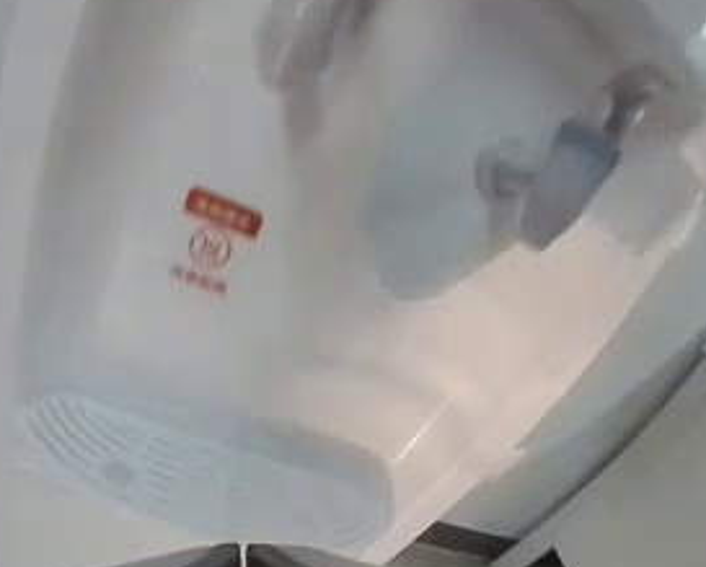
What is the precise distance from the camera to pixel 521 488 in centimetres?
78.8

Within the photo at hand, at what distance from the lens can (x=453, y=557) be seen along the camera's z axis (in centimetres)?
81.6

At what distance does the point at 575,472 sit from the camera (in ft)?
2.620

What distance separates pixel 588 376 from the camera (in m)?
0.692

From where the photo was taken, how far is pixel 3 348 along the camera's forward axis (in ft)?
0.446
